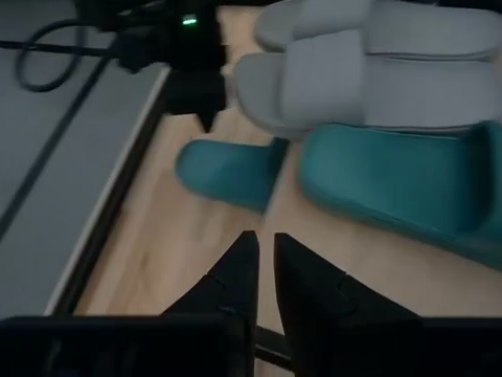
<question>Which side of the fingers is the grey slide @ (416,31) on, and how far over?
[A] right by 182 millimeters [B] left by 182 millimeters</question>
<answer>A</answer>
<question>The teal slide @ (465,192) sideways from the fingers: how far?
[A] right by 168 millimeters [B] left by 168 millimeters</question>
<answer>A</answer>
<question>find the forward offset of the teal slide @ (465,192) from the fingertips along the approach axis
[A] 67 millimeters [B] 147 millimeters [C] 14 millimeters [D] 30 millimeters</question>
<answer>B</answer>
